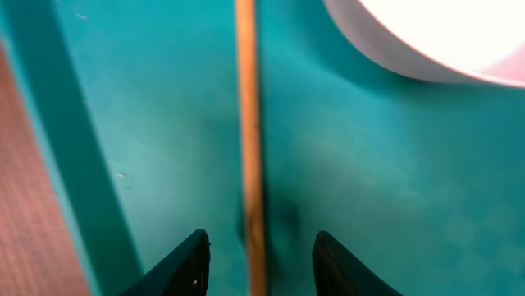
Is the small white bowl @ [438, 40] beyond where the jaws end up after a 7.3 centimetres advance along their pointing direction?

Nope

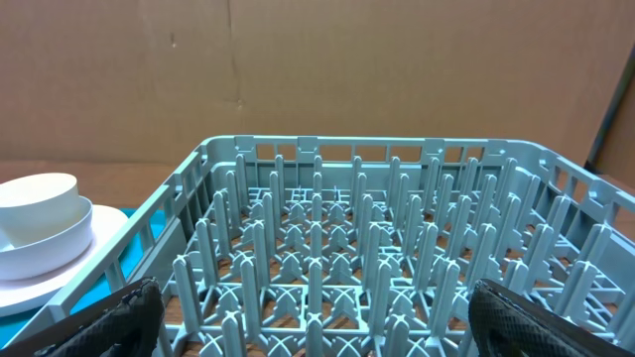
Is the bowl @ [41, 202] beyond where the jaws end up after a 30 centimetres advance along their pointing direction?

Nope

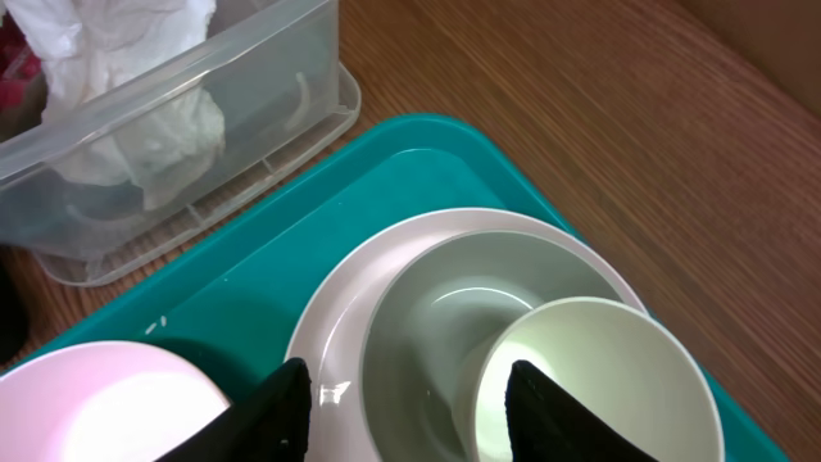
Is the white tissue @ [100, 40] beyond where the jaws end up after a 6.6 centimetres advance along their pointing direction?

Yep

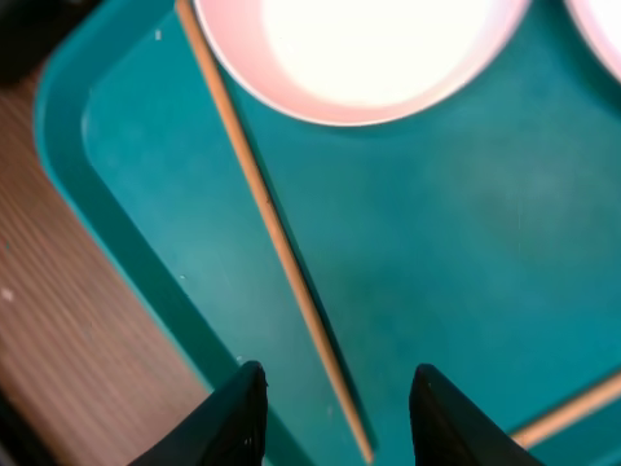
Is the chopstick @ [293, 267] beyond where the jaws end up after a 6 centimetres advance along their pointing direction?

Yep

